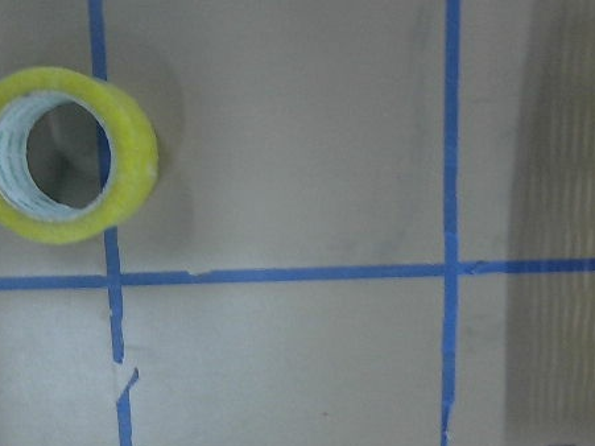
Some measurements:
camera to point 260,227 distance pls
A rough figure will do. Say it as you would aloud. forty-four centimetres
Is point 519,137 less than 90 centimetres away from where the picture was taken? yes
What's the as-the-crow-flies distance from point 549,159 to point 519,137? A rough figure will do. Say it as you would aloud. three centimetres
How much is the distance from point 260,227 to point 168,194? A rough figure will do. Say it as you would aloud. seven centimetres
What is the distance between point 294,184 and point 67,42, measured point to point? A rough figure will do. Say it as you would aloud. eighteen centimetres
